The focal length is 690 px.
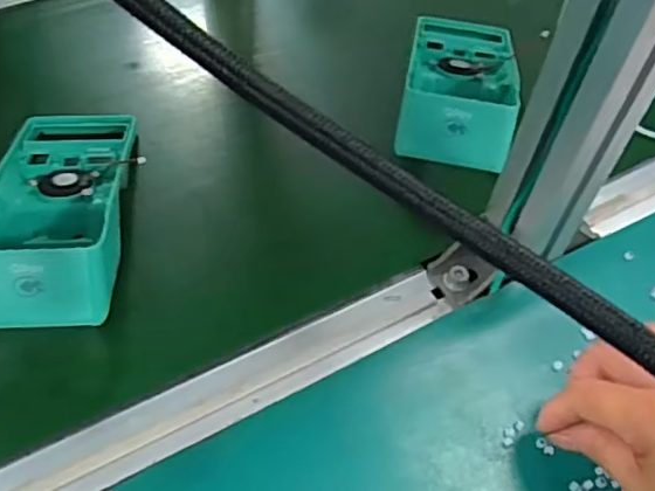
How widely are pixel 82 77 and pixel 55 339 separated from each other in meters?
0.323

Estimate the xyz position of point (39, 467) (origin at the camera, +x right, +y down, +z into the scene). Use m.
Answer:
(-0.152, 0.117, 0.357)

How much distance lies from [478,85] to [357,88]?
18.9 centimetres

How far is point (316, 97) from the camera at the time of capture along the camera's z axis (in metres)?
0.703

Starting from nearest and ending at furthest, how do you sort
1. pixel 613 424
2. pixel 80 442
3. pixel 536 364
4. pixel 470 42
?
1. pixel 613 424
2. pixel 80 442
3. pixel 536 364
4. pixel 470 42

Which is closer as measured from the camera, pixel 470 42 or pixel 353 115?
pixel 470 42

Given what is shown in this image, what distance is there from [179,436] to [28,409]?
9.3 centimetres

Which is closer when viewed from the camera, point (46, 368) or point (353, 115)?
point (46, 368)

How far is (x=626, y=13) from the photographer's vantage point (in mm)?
296

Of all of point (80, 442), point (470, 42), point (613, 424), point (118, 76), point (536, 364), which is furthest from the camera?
point (118, 76)

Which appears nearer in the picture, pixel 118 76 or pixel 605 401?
pixel 605 401

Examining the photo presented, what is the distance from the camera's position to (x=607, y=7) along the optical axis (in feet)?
0.993

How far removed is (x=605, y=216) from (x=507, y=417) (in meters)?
0.183

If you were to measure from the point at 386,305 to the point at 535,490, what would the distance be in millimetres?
136

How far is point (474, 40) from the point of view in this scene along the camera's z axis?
572 mm

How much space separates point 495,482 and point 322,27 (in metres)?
0.475

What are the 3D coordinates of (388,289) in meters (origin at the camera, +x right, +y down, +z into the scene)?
(0.039, 0.028, 0.445)

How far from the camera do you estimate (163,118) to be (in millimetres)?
667

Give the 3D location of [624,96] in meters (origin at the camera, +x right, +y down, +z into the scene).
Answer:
(0.138, -0.070, 0.326)

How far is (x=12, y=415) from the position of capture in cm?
38.6

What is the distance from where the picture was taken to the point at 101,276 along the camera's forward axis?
1.276 feet

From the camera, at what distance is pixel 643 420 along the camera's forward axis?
0.311 m

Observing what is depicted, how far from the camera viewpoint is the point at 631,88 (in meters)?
0.324
